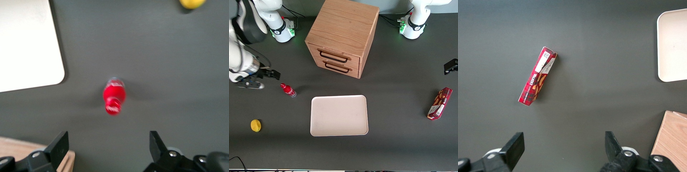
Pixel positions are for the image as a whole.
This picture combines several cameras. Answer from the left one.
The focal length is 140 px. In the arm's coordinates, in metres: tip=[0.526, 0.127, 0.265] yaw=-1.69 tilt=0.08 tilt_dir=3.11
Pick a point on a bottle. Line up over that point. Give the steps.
Bottle: pixel (114, 95)
Spot straight below the gripper: (110, 105)
Gap right in the image: about 0.008 m
Gap up in the image: about 0.011 m
Image right, in the arm's axes = (cos(yaw), sin(yaw)) = (cos(-1.69), sin(-1.69)) = (-0.119, -0.993)
Image up, in the arm's axes = (-sin(yaw), cos(yaw)) = (0.993, -0.119)
Move = gap right * image right + gap up * image up = 0.008 * (-0.119, -0.993) + 0.011 * (0.993, -0.119) = (0.010, -0.009) m
Target = tip + move = (0.526, 0.127) + (0.010, -0.009) = (0.536, 0.118) m
Distance to move = sqrt(0.010^2 + (-0.009)^2) = 0.013 m
Lined up before moving (within 0.02 m)? 0.013 < 0.02, so yes
